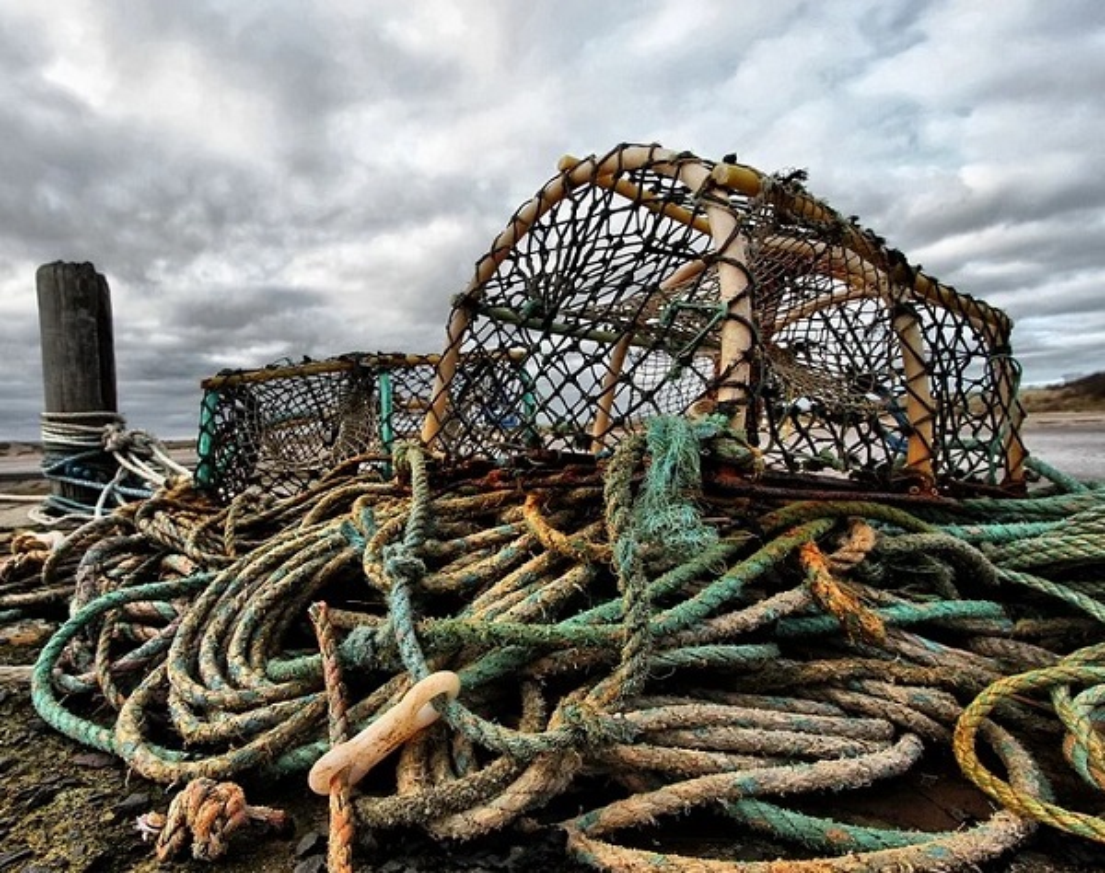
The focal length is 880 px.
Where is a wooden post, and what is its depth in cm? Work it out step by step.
Location: (74, 358)
Opposite edges: (74, 264), (76, 500)
Size in the image = sqrt((76 - 74)**2 + (500 - 264)**2) = 236 px
True size ~ 70.0 cm
Depth = focal length * true size / size in the image = 880 * 70.0 / 236 = 261.0 cm
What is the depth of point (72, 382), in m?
2.61
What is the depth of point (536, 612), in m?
1.20
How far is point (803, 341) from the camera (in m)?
1.72
